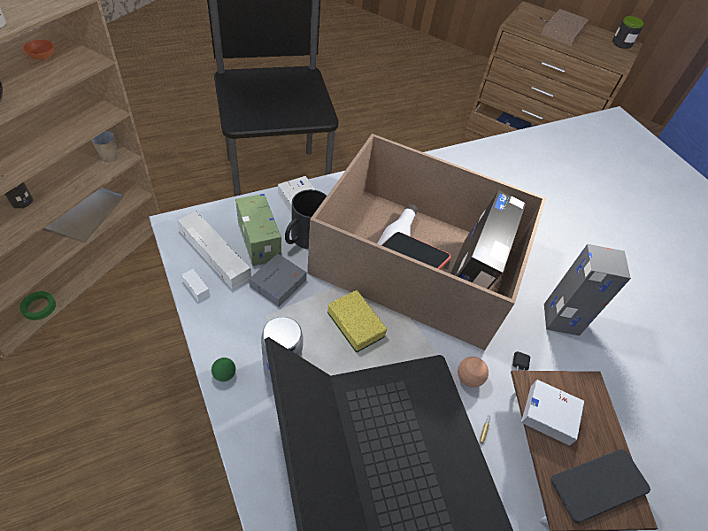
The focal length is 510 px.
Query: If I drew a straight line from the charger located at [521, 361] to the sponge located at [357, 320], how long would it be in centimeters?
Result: 33.2
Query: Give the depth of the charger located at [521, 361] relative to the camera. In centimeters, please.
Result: 99.1
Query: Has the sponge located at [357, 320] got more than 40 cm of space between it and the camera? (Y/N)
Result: Y
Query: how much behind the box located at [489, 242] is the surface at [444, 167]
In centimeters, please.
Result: 15.4
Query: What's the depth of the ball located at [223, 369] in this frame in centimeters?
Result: 89.0
